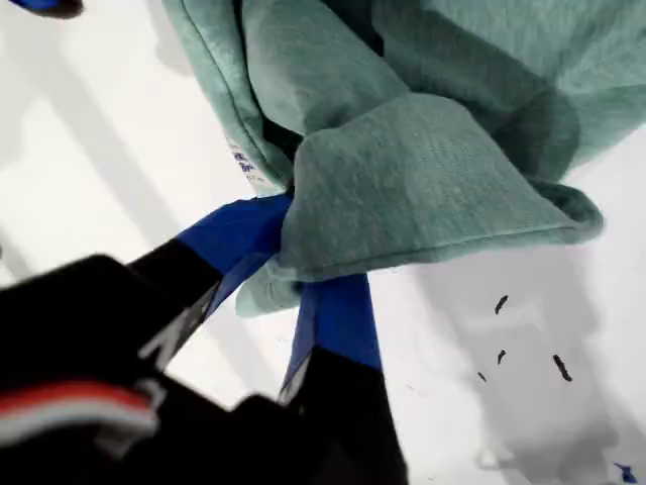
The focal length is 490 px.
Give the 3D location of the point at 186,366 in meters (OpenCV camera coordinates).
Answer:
(-0.094, 0.087, 0.351)

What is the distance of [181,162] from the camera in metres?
0.246

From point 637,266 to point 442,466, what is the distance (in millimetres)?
185

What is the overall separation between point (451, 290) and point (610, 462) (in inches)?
5.05

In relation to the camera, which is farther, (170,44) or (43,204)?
(43,204)

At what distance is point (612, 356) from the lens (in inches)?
8.23

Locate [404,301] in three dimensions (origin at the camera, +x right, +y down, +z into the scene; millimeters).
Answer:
(40, 28, 234)

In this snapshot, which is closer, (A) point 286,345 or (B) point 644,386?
(B) point 644,386

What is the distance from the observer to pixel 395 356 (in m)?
0.260

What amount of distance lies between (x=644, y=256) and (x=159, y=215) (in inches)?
8.98

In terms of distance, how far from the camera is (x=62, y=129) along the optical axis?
0.874 ft

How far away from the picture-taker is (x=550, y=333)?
0.703ft

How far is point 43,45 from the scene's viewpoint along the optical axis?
0.236 m

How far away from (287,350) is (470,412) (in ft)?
0.351

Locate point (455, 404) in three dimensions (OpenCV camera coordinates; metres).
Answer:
(0.072, 0.086, 0.266)

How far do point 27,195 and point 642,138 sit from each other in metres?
0.326

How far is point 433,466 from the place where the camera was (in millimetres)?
311

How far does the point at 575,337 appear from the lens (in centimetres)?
21.0

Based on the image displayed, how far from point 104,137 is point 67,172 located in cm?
4.6

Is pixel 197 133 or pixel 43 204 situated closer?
pixel 197 133

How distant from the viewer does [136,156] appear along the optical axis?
256 millimetres
